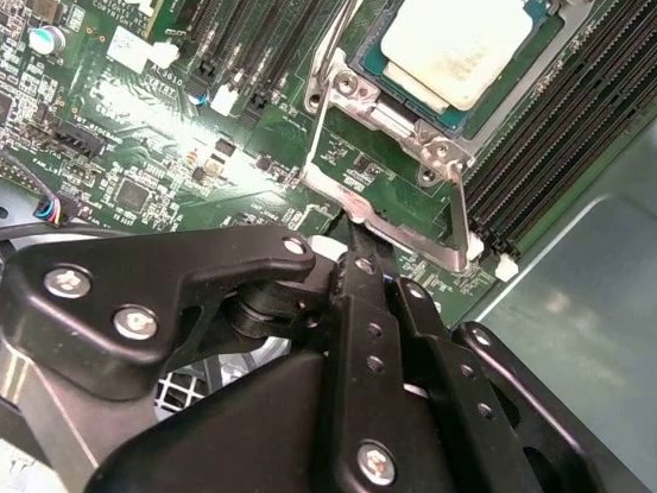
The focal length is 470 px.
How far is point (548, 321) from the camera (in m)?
0.192
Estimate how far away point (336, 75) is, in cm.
17.0
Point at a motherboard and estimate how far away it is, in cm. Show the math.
Pixel: (456, 106)
Opposite edges: (7, 151), (614, 151)
Size in pixels = 614 - 7 = 607 px
Physical size ≈ 24.7 cm
Distance = focal length * physical size / size in pixels = 470 * 24.7 / 607 = 19.1 cm
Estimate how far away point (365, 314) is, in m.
0.097
